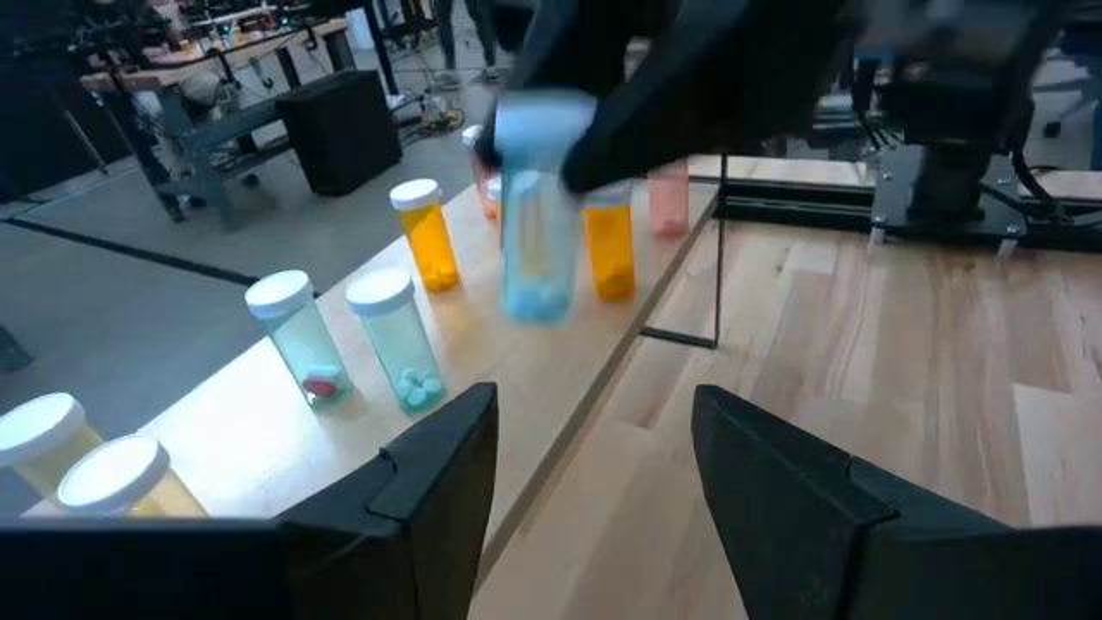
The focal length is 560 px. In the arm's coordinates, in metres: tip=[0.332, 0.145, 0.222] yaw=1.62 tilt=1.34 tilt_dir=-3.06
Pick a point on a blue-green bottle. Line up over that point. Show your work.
Blue-green bottle: pixel (538, 224)
Spot straight below the gripper: below the picture
Gap right in the picture ≈ -0.011 m
Gap up in the picture ≈ 0.045 m
Picture right, in the arm's axes = (cos(yaw), sin(yaw)) = (cos(1.62), sin(1.62)) = (-0.049, 0.999)
Picture up, in the arm's axes = (-sin(yaw), cos(yaw)) = (-0.999, -0.049)
Move = gap right × picture right + gap up × picture up = -0.011 × (-0.049, 0.999) + 0.045 × (-0.999, -0.049) = (-0.044, -0.013) m
Target = tip + move = (0.332, 0.145) + (-0.044, -0.013) = (0.288, 0.132) m
Distance to move = √((-0.044)² + (-0.013)²) = 0.046 m
Lined up before the move (within 0.02 m)? 0.046 ≥ 0.02, so no
